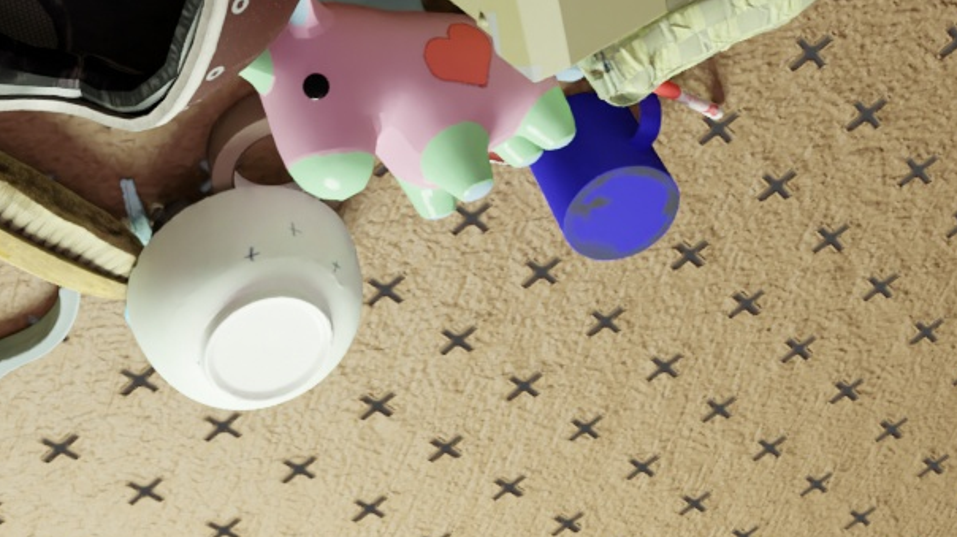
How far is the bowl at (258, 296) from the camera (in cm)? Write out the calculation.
Edges: (124, 299), (360, 299)
Physical size ≈ 15.0 cm
Size in the image = 360 − 124 = 236 px
Focal length ≈ 1450 px
Distance = focal length × physical size / size in the image = 1450 × 15.0 / 236 = 92.2 cm
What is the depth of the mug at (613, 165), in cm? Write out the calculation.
Edges: (591, 91), (591, 259)
Physical size ≈ 11.2 cm
Size in the image = 259 − 91 = 168 px
Distance = focal length × physical size / size in the image = 1450 × 11.2 / 168 = 96.7 cm
